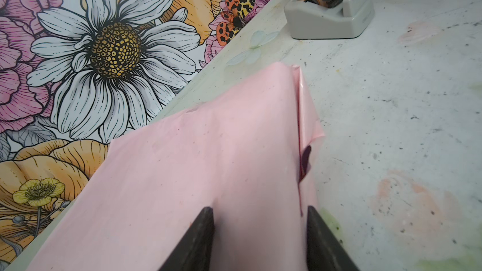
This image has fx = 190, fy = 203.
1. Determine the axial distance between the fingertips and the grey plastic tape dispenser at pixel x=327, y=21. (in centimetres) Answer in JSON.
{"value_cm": 22.0}
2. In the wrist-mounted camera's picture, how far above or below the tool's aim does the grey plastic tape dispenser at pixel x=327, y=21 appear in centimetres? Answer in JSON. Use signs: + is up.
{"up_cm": 7.0}
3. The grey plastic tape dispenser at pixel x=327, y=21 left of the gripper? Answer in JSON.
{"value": false}
